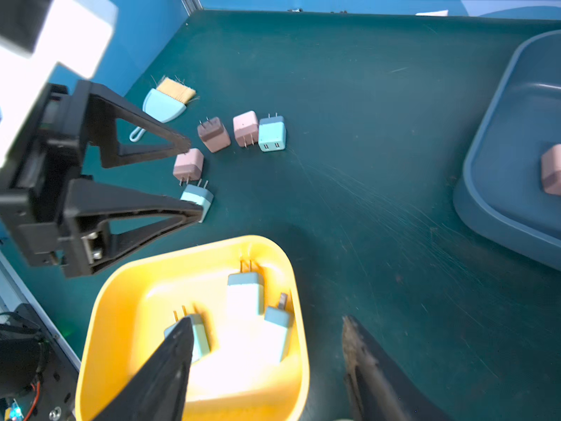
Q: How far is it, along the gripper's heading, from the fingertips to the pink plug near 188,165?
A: 315mm
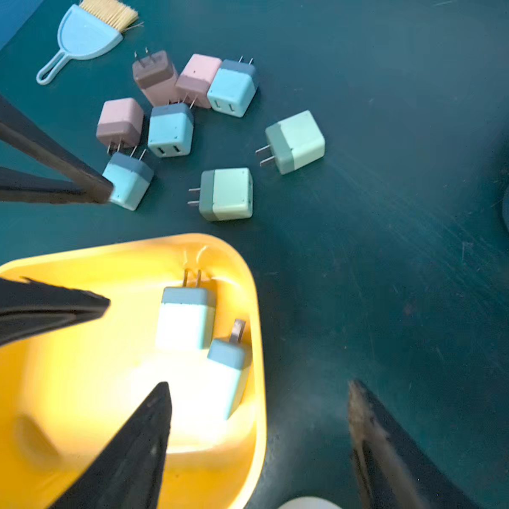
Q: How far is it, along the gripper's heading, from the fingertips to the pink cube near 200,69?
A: 296mm
